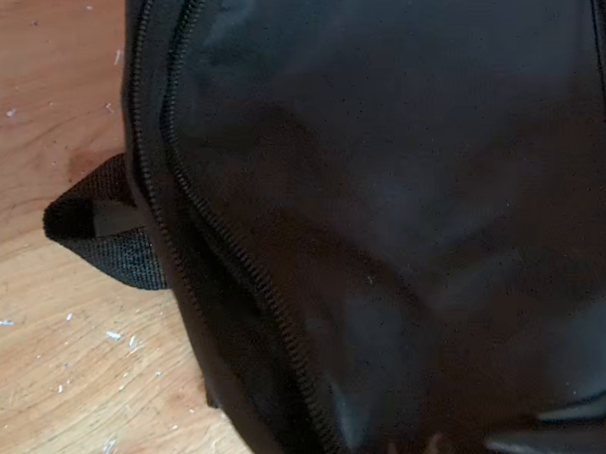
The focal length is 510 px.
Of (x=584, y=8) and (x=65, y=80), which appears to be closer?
(x=584, y=8)

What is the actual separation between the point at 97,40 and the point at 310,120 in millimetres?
110

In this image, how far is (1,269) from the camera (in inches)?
9.27

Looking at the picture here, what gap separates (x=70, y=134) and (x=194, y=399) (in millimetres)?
118

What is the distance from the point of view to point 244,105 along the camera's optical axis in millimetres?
185

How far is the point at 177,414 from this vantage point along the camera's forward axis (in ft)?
0.789

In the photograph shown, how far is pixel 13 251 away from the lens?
0.774 ft

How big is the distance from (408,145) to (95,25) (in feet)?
0.485

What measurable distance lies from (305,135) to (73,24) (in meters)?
0.121

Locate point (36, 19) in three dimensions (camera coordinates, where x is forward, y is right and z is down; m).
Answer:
(0.239, -0.110, -0.084)

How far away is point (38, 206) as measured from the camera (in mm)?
237

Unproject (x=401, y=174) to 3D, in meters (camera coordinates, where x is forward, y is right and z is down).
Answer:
(0.197, 0.040, -0.019)

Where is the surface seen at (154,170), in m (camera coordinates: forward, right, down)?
(0.165, -0.043, -0.017)

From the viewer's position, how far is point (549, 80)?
20.5 centimetres

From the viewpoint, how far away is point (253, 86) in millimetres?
185

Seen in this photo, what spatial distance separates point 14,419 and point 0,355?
24 mm

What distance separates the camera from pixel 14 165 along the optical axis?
23.7cm

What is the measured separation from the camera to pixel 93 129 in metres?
0.240
